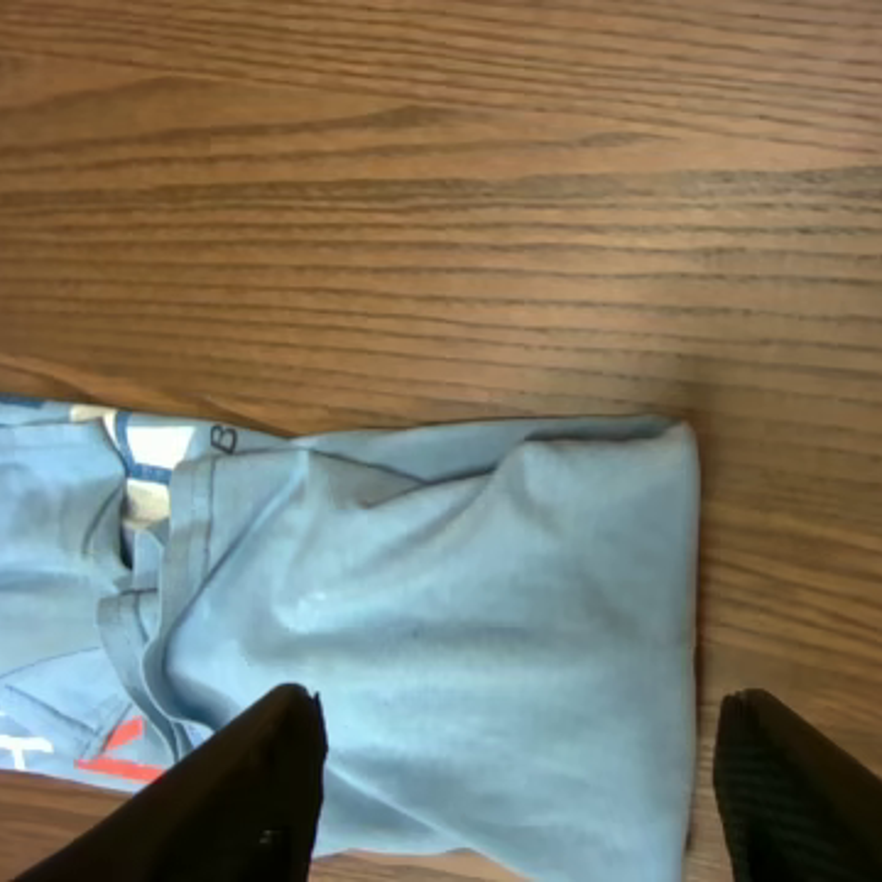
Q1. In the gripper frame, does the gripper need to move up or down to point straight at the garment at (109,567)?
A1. The gripper should go down.

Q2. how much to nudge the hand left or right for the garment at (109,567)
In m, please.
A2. 0.16 meters to the left, roughly.

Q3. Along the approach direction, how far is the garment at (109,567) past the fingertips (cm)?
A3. Around 19 centimeters to go.

